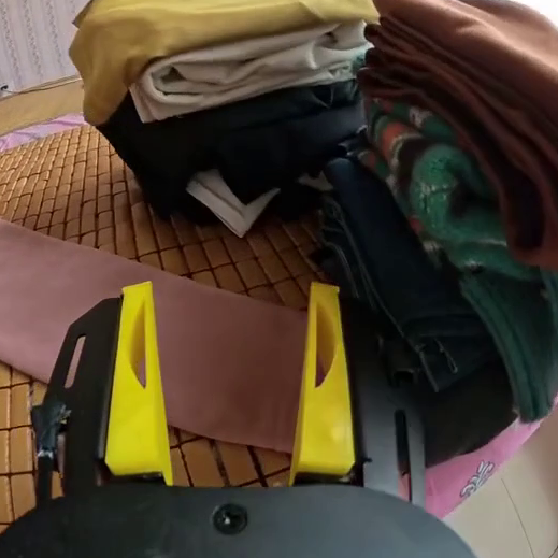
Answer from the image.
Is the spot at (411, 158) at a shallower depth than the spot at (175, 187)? yep
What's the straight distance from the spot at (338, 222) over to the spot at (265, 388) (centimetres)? 16.2
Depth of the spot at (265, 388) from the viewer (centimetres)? 22.8
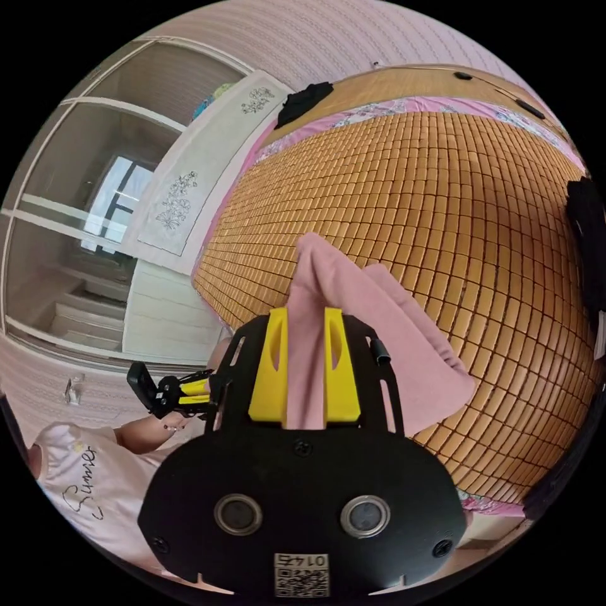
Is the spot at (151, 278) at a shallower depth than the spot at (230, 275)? nope
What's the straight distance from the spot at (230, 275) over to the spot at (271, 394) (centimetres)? 64.3
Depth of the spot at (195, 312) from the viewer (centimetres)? 132.4
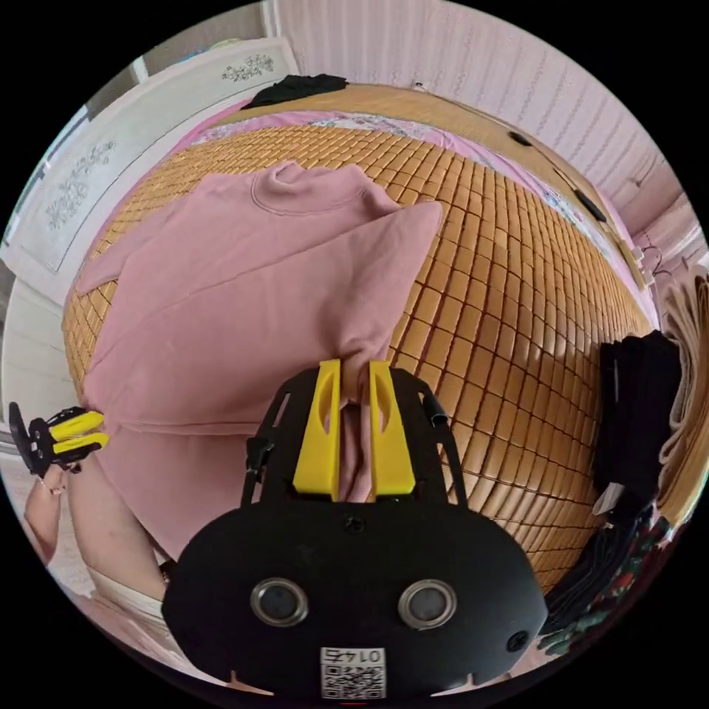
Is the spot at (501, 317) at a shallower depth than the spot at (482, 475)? nope
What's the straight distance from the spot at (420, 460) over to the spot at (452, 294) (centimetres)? 19.3
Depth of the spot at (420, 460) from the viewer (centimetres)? 6.5
